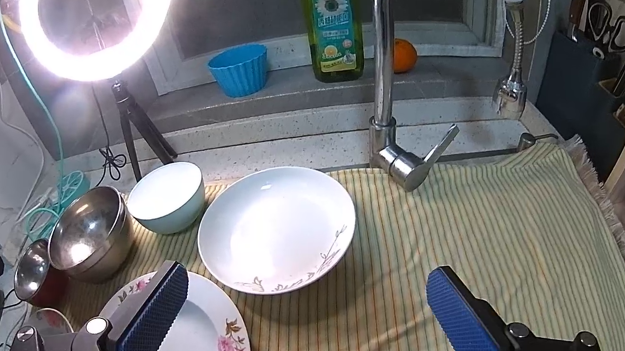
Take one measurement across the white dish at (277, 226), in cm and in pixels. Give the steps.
Physical size ≈ 17.7 cm
Opposite edges: (205, 266), (348, 195)
Apparent size = sqrt((348 - 205)^2 + (266 - 195)^2) = 160 px
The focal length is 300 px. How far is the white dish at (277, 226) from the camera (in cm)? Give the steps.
Depth = focal length * physical size / apparent size = 300 * 17.7 / 160 = 33.2 cm
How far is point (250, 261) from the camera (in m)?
0.320
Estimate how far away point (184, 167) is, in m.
0.378
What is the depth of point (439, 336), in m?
0.232
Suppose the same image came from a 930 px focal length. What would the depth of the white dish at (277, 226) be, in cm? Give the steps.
Depth = focal length * physical size / apparent size = 930 * 17.7 / 160 = 102.9 cm
